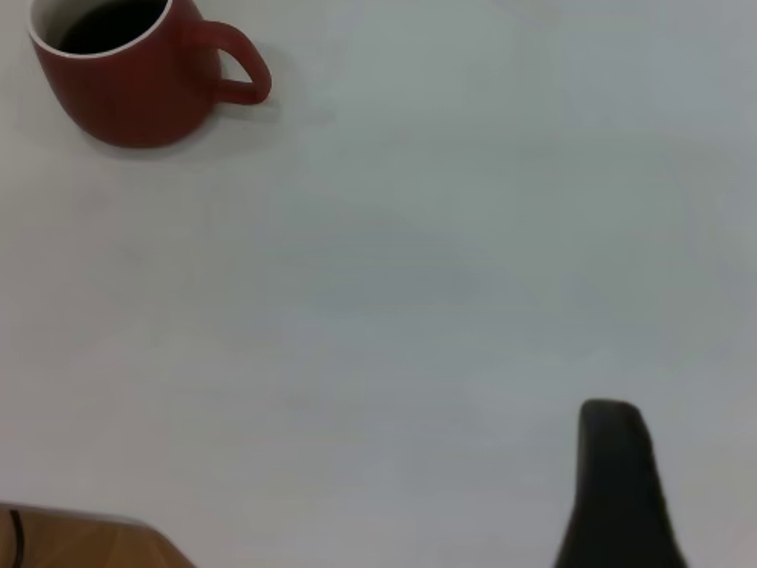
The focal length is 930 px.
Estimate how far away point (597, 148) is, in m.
0.56
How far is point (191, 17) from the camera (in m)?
0.53
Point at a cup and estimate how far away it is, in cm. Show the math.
Pixel: (128, 87)
Opposite edges: (49, 84), (200, 14)
Size in the image = √((200 − 49)² + (84 − 14)²) = 166 px
Actual size ≈ 9.1 cm
Depth = focal length × actual size ÷ size in the image = 930 × 9.1 ÷ 166 = 51.0 cm
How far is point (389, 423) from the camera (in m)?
0.48
